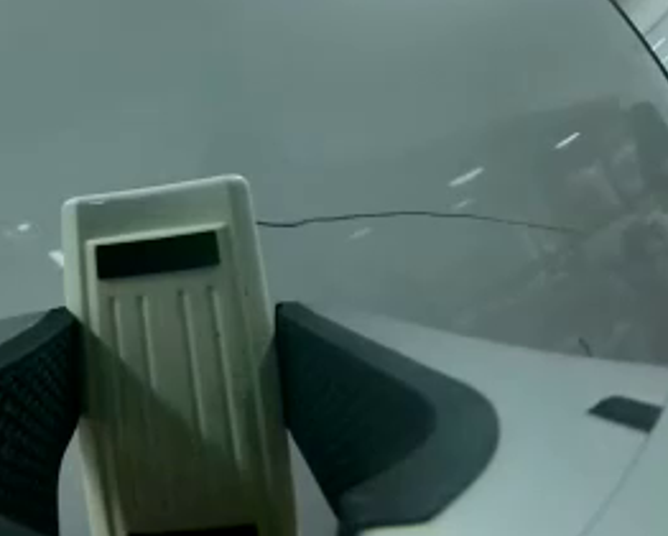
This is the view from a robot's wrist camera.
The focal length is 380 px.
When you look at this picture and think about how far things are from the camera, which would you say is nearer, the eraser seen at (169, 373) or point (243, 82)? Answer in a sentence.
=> Depth-wise, of the eraser seen at (169, 373) and point (243, 82), the nearer is the eraser seen at (169, 373).
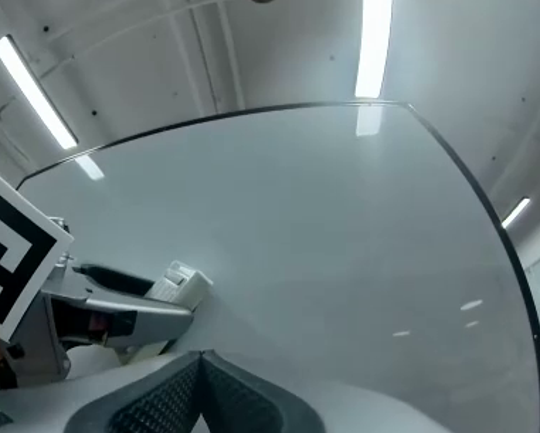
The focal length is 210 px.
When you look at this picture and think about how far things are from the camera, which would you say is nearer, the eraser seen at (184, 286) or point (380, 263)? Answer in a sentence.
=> Depth-wise, of the eraser seen at (184, 286) and point (380, 263), the nearer is the eraser seen at (184, 286).
